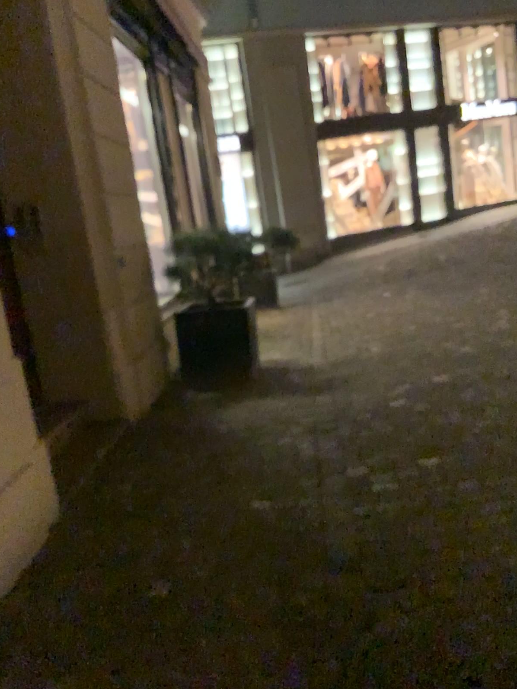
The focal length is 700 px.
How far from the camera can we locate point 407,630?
6.82 feet

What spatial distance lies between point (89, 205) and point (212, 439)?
1.74 meters

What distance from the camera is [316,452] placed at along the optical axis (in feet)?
11.9

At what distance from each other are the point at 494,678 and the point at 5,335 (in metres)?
2.13

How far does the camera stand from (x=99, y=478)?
358 centimetres

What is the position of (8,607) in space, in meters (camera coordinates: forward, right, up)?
(2.41, -0.86, -0.91)

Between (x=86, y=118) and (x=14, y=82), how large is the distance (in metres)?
0.48

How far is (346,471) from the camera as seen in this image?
3308 mm

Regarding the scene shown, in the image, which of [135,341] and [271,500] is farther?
[135,341]

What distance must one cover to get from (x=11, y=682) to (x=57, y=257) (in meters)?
2.93

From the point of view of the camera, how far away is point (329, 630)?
7.02ft

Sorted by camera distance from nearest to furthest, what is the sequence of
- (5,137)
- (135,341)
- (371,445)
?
1. (371,445)
2. (5,137)
3. (135,341)

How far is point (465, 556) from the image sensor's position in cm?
240

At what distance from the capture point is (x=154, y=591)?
2.45 meters

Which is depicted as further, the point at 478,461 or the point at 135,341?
the point at 135,341

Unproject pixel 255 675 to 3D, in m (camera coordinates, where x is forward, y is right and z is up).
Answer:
(1.98, -0.01, -0.93)

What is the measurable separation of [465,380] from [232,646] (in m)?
2.73

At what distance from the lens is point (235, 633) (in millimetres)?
2170

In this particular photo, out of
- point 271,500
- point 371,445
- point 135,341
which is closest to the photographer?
point 271,500

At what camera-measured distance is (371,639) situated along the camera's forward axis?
6.78 ft

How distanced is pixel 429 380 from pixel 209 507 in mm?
2011

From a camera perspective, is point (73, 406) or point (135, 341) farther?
point (135, 341)

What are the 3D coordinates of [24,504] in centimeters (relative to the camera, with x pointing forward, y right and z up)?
(281, -94, -64)
